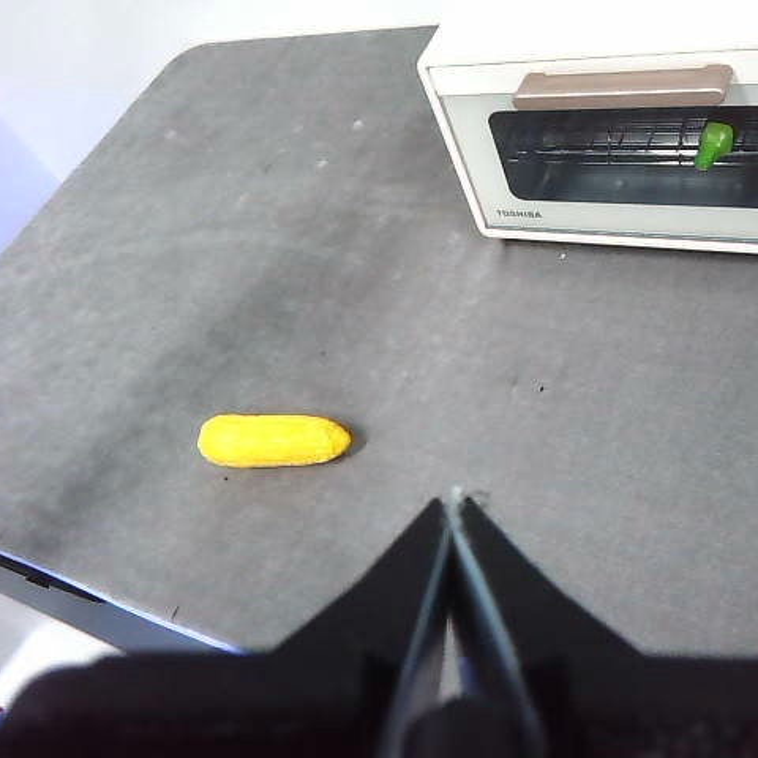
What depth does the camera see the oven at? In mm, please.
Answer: About 548 millimeters
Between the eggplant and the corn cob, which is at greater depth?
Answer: The corn cob
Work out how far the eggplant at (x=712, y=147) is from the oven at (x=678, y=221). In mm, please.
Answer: About 75 millimeters
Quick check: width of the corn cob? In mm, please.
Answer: About 42 millimeters
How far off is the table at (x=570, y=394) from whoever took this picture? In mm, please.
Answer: About 548 millimeters
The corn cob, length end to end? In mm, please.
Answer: About 134 millimeters
